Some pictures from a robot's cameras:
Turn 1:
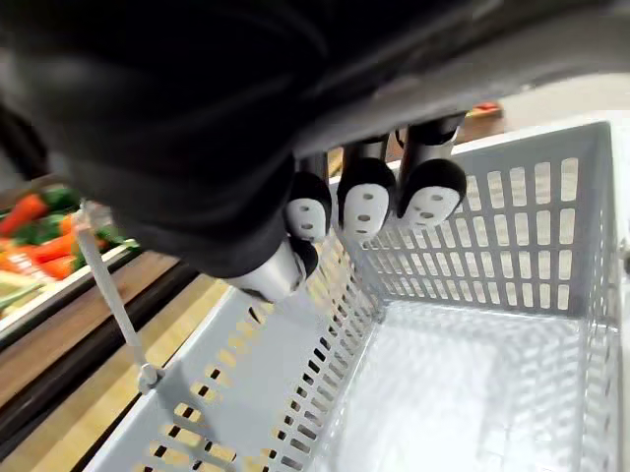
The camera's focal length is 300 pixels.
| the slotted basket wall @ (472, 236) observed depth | 25.6cm |
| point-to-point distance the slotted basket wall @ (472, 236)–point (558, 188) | 7.0cm |
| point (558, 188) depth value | 19.8cm |
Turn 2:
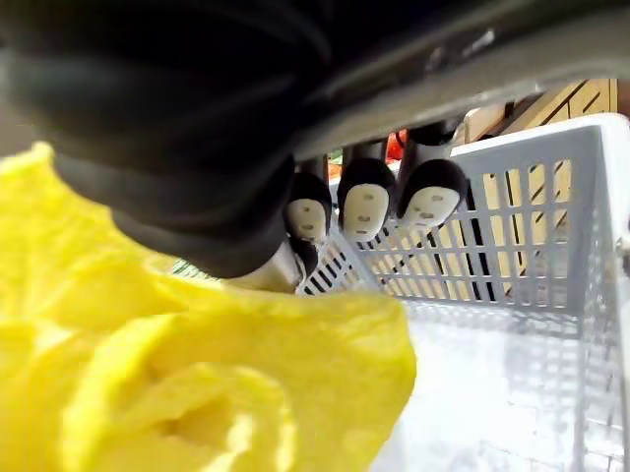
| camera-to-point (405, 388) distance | 13.1cm |
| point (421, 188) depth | 9.9cm |
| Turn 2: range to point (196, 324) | 12.3cm |
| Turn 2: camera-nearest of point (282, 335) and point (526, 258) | Point (282, 335) |
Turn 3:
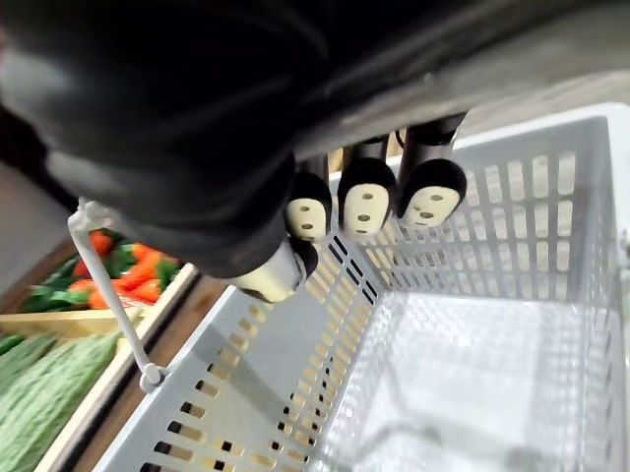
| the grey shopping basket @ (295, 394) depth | 28.5cm |
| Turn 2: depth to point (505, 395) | 27.3cm |
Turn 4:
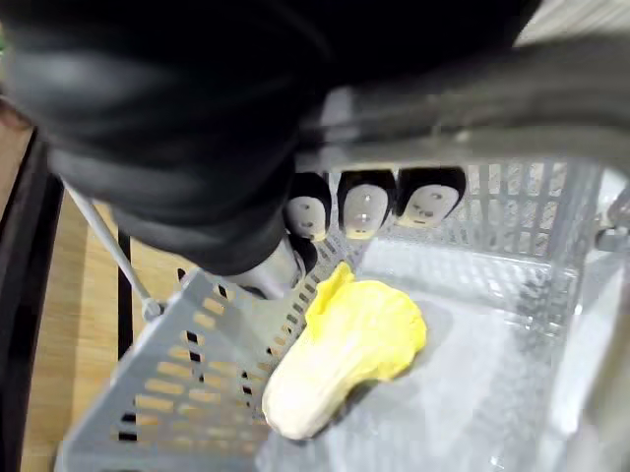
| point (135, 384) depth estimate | 18.7cm |
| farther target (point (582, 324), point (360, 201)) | Point (582, 324) |
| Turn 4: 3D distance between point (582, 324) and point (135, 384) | 30.9cm |
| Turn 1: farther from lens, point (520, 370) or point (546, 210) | Point (520, 370) |
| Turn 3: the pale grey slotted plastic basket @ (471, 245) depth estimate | 28.0cm |
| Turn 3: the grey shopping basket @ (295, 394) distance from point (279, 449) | 4.6cm |
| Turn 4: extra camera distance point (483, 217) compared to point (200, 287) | 5.2cm |
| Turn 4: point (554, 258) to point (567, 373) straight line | 9.5cm |
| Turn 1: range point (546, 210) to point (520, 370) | 14.3cm |
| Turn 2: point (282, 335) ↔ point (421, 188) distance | 7.9cm |
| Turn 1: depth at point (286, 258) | 9.4cm |
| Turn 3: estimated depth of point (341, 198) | 10.1cm |
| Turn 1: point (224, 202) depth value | 6.2cm |
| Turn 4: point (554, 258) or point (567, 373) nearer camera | Point (567, 373) |
